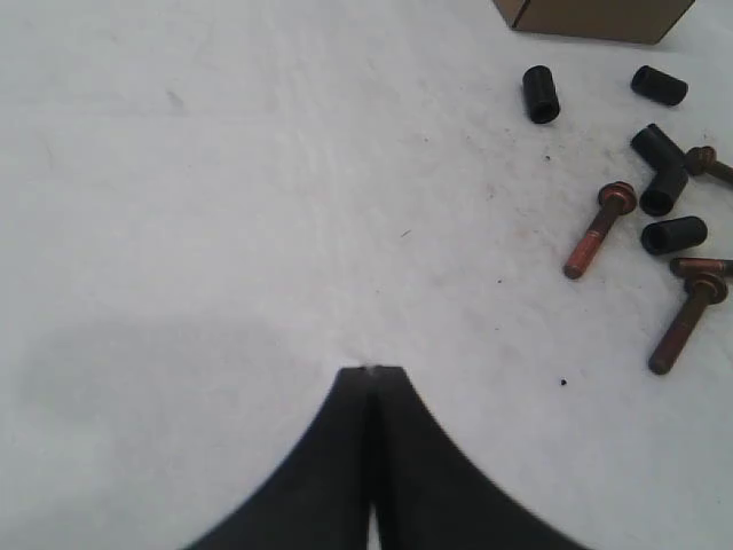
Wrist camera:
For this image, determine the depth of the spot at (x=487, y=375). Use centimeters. 22 centimeters
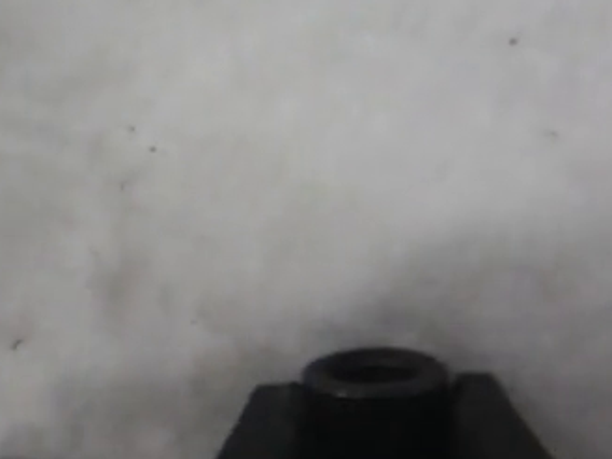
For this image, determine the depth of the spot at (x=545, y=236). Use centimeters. 12 centimeters
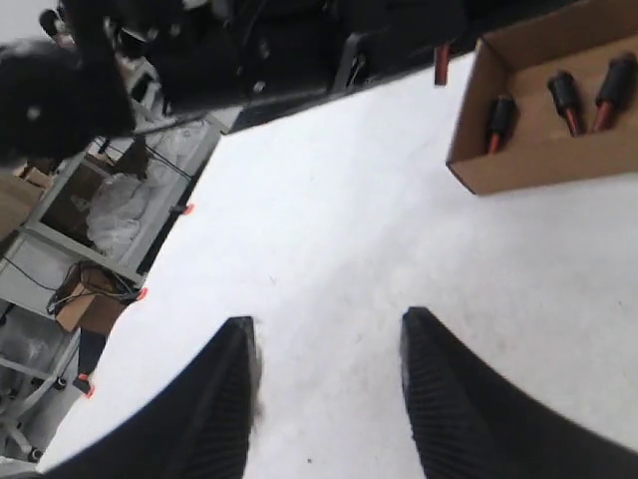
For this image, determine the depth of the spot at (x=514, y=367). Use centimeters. 32 centimeters
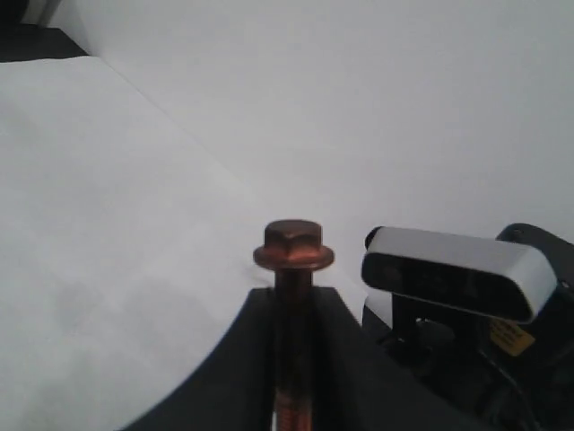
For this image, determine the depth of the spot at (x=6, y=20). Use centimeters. 66 centimeters
